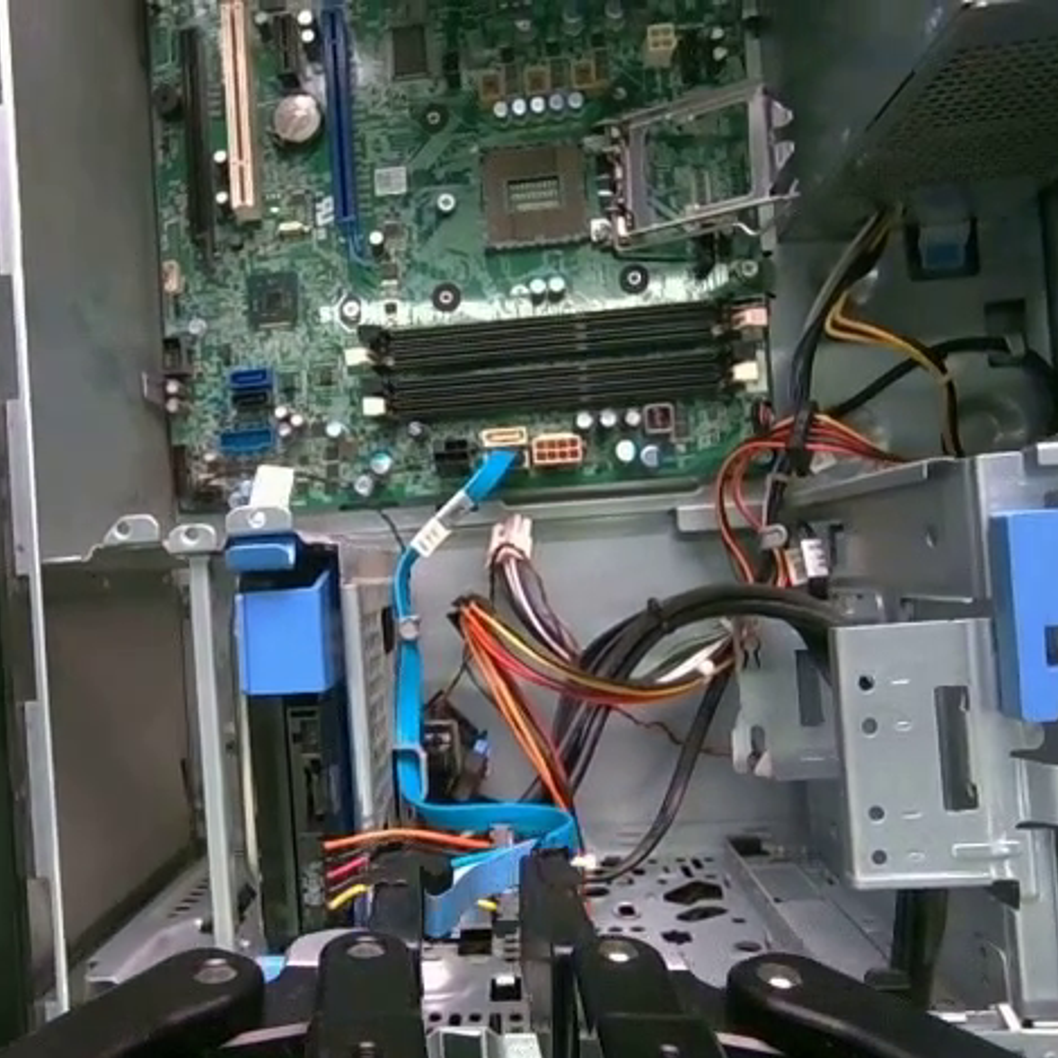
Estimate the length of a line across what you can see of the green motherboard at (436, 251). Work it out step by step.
True span ≈ 24.5 cm
Endpoints: (163, 256), (759, 247)
Apparent span = √((759 − 163)² + (256 − 247)²) = 596 px
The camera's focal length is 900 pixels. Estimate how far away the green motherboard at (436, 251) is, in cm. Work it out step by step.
Depth = focal length × true span / apparent span = 900 × 24.5 / 596 = 37.0 cm
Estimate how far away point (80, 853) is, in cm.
27.0
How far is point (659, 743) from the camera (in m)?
0.36
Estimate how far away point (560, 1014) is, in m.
0.11
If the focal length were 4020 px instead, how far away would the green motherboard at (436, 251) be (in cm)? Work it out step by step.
Depth = focal length × true span / apparent span = 4020 × 24.5 / 596 = 165.3 cm
